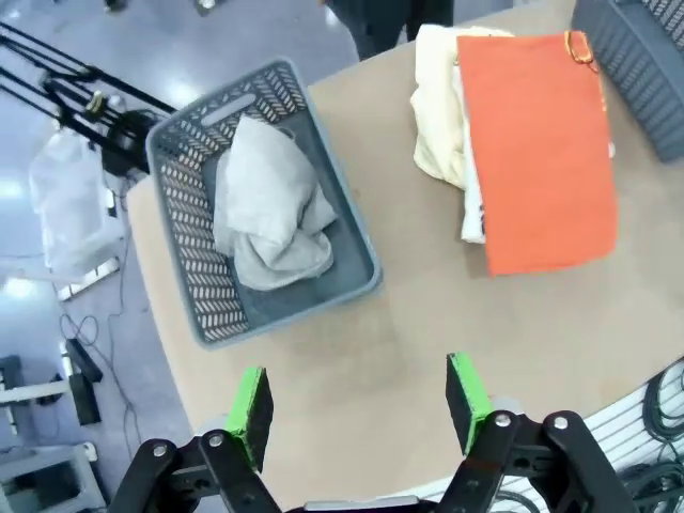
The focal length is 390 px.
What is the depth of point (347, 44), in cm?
150.3
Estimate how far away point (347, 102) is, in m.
0.533
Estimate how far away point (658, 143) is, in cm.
40.0
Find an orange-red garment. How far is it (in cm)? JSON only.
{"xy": [540, 136], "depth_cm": 37.0}
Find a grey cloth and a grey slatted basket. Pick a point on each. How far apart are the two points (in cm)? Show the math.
Grey cloth: at (271, 213), depth: about 42.3 cm
Grey slatted basket: at (229, 312), depth: about 49.3 cm
Difference across the image: about 14.1 cm
Depth difference = 49.3 - 42.3 = 7.0 cm
Straight-line distance = sqrt(difference across the image^2 + depth difference^2) = sqrt(14.1^2 + 7.0^2) = 15.7 cm
